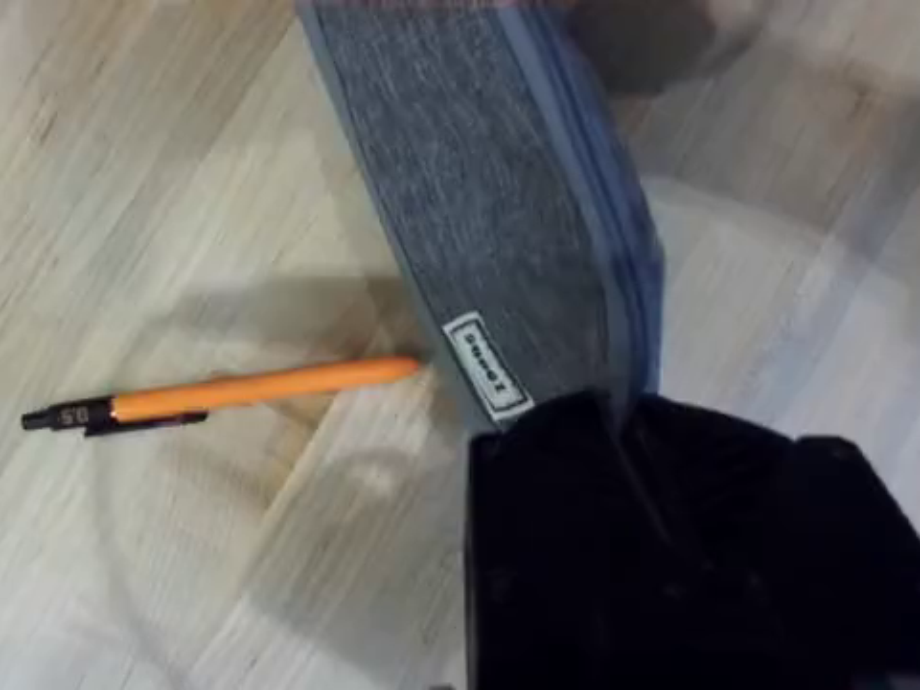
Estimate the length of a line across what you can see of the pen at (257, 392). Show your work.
Real size ~ 14.6 cm
Edges: (24, 428), (416, 369)
Apparent size = sqrt((416 - 24)**2 + (428 - 369)**2) = 396 px
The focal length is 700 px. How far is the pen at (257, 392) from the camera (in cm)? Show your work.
Depth = focal length * real size / apparent size = 700 * 14.6 / 396 = 25.8 cm
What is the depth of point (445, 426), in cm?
27.4
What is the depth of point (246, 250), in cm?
27.0
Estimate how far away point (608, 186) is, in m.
0.200
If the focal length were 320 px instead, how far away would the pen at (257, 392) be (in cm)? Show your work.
Depth = focal length * real size / apparent size = 320 * 14.6 / 396 = 11.8 cm
